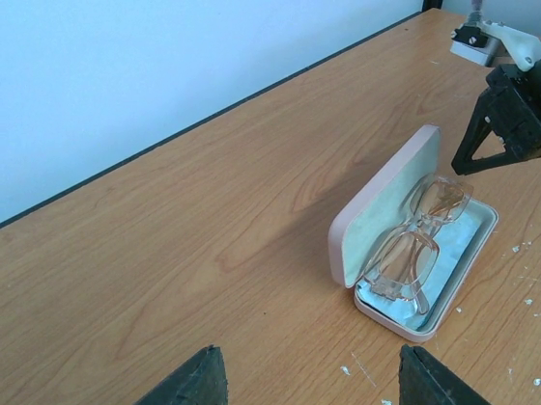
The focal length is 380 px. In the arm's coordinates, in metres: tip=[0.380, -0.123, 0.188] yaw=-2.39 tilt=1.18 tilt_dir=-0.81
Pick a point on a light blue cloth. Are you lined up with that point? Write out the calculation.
Light blue cloth: pixel (463, 249)
Where the gripper would land if lowered vertically: below the image
Gap right in the image ~ 0.132 m
Gap up in the image ~ 0.176 m
Image right, in the arm's axes = (cos(yaw), sin(yaw)) = (cos(-2.39), sin(-2.39)) = (-0.731, -0.683)
Image up, in the arm's axes = (-sin(yaw), cos(yaw)) = (0.683, -0.731)
Move = gap right * image right + gap up * image up = 0.132 * (-0.731, -0.683) + 0.176 * (0.683, -0.731) = (0.024, -0.219) m
New position = tip + move = (0.380, -0.123) + (0.024, -0.219) = (0.404, -0.342) m
Length of the move = sqrt(0.024**2 + (-0.219)**2) = 0.220 m
Lined up (within 0.02 m)? 0.220 >= 0.02, so no
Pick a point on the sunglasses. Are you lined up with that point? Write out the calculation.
Sunglasses: pixel (417, 242)
Where the gripper would land if lowered vertically: below the image
Gap right in the image ~ 0.088 m
Gap up in the image ~ 0.170 m
Image right, in the arm's axes = (cos(yaw), sin(yaw)) = (cos(-2.39), sin(-2.39)) = (-0.731, -0.683)
Image up, in the arm's axes = (-sin(yaw), cos(yaw)) = (0.683, -0.731)
Move = gap right * image right + gap up * image up = 0.088 * (-0.731, -0.683) + 0.170 * (0.683, -0.731) = (0.052, -0.184) m
New position = tip + move = (0.380, -0.123) + (0.052, -0.184) = (0.432, -0.307) m
Length of the move = sqrt(0.052**2 + (-0.184)**2) = 0.191 m
Lined up (within 0.02 m)? 0.191 >= 0.02, so no
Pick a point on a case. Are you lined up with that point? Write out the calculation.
Case: pixel (379, 206)
Where the gripper would land if lowered vertically: below the image
Gap right in the image ~ 0.050 m
Gap up in the image ~ 0.169 m
Image right, in the arm's axes = (cos(yaw), sin(yaw)) = (cos(-2.39), sin(-2.39)) = (-0.731, -0.683)
Image up, in the arm's axes = (-sin(yaw), cos(yaw)) = (0.683, -0.731)
Move = gap right * image right + gap up * image up = 0.050 * (-0.731, -0.683) + 0.169 * (0.683, -0.731) = (0.079, -0.158) m
New position = tip + move = (0.380, -0.123) + (0.079, -0.158) = (0.459, -0.281) m
Length of the move = sqrt(0.079**2 + (-0.158)**2) = 0.177 m
Lined up (within 0.02 m)? 0.177 >= 0.02, so no
